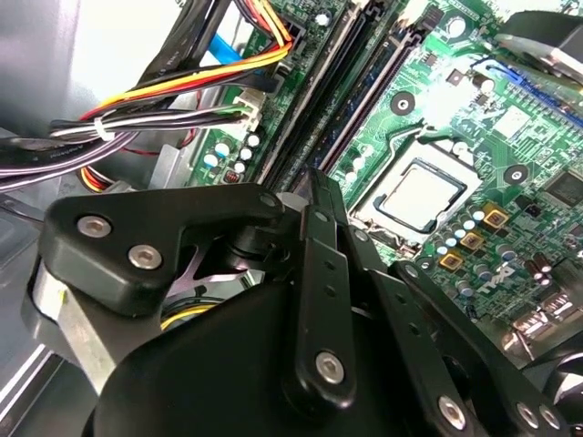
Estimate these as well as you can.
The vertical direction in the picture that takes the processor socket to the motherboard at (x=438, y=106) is up.
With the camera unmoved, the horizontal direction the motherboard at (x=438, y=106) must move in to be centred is left.
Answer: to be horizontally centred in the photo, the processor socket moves left.
